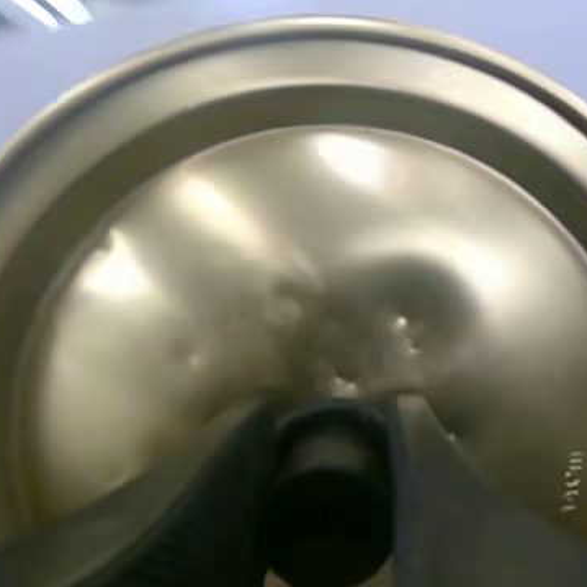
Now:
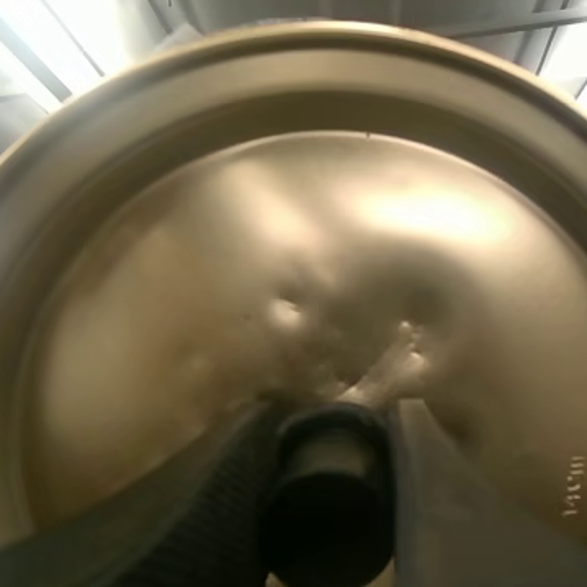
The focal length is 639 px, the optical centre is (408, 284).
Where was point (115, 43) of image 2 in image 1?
out of view
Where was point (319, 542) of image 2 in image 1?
moved
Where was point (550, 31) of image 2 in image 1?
out of view
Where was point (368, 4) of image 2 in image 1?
out of view
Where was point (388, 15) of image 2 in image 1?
out of view
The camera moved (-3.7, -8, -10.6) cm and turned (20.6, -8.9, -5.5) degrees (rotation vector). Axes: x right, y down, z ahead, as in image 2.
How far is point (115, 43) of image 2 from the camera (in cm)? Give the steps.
Match in image 1: out of view, so can't triangulate
Depth ≈ 194.7 cm
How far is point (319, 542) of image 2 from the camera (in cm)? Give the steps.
Match in image 1: it moved, so can't triangulate
Depth ≈ 11.2 cm
